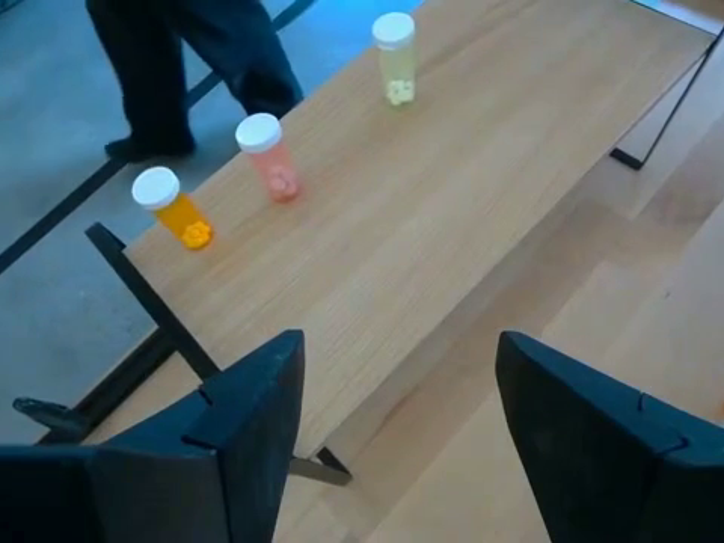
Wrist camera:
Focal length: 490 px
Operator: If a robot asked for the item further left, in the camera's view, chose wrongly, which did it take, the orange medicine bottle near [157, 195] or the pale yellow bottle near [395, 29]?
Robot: the pale yellow bottle
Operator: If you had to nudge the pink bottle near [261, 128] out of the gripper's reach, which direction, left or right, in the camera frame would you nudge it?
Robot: left
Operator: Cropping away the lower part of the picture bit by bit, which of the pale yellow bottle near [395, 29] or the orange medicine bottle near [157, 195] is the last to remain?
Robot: the pale yellow bottle
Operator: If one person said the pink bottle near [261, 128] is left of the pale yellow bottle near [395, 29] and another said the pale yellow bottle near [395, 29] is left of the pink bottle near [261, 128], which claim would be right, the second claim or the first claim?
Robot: the first claim
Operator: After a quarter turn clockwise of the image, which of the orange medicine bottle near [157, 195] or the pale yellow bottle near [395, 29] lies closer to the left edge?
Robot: the orange medicine bottle
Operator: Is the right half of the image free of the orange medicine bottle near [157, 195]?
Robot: yes
